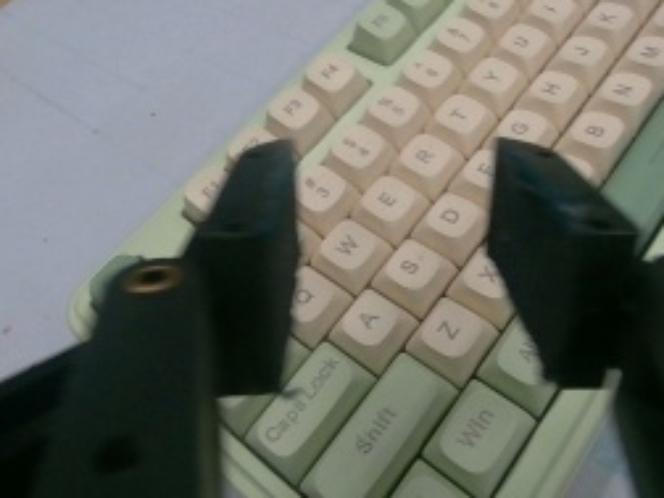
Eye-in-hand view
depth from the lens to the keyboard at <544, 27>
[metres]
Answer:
About 0.189 m.
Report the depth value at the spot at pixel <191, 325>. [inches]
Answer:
About 2.8 in.
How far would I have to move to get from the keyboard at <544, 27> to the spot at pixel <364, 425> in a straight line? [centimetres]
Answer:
About 14.5 cm.
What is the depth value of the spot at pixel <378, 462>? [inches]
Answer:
About 5.2 in.
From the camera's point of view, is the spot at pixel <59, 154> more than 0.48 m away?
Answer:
Nope.
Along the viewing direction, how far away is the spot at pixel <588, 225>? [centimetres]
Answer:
About 7.6 cm.
